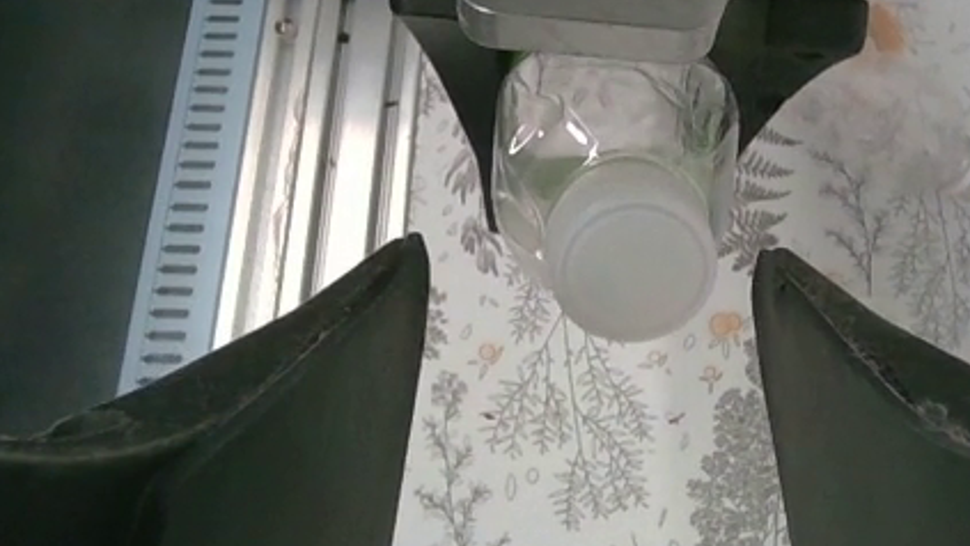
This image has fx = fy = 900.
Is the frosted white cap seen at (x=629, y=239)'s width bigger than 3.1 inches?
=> no
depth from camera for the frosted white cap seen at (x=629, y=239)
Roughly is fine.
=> ~7 inches
